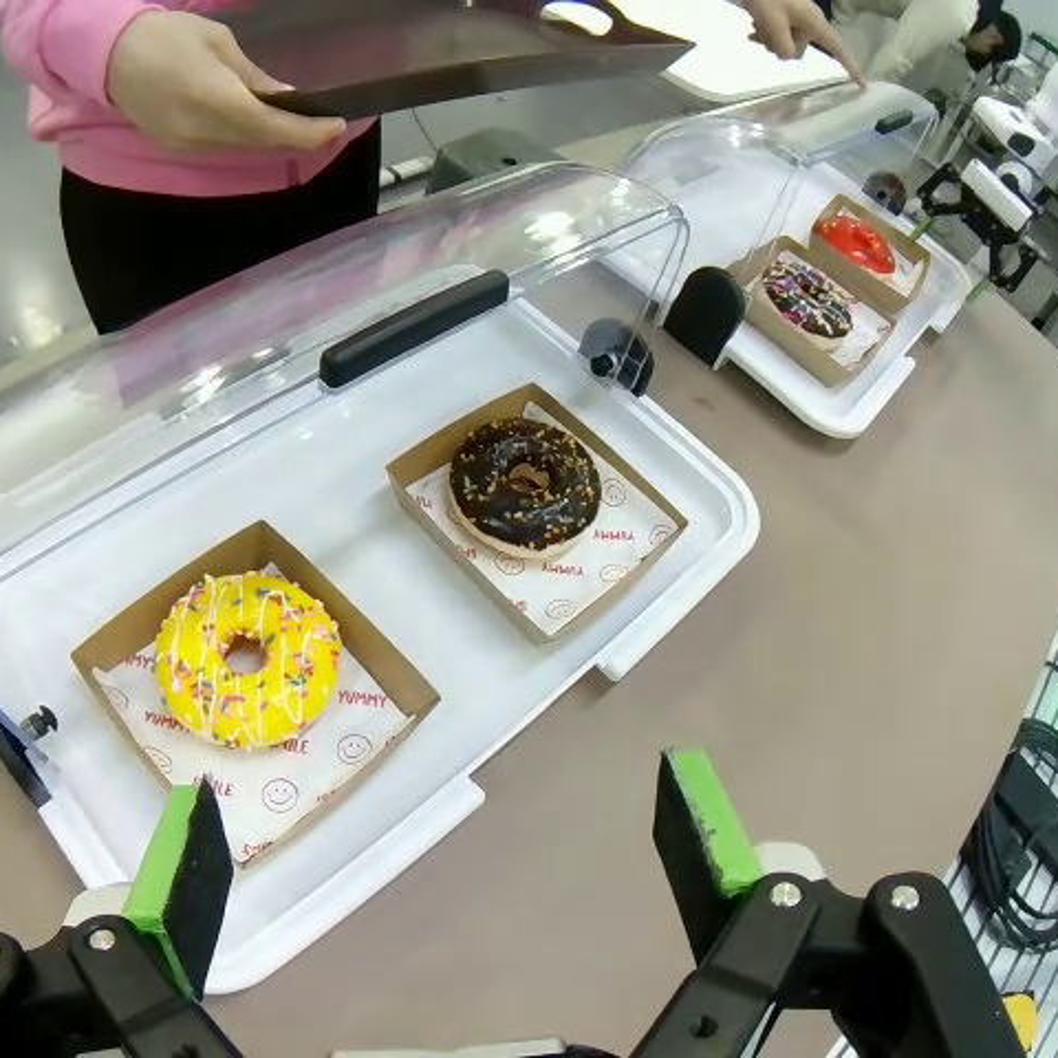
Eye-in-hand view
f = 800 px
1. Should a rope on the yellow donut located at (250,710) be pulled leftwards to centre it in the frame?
No.
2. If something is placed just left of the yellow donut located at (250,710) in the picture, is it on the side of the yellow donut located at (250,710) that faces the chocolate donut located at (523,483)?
No.
